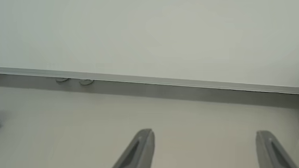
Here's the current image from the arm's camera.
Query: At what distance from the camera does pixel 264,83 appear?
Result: 57.3 cm.
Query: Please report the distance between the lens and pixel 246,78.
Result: 57.8 cm.
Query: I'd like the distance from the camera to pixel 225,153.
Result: 52.4 cm.
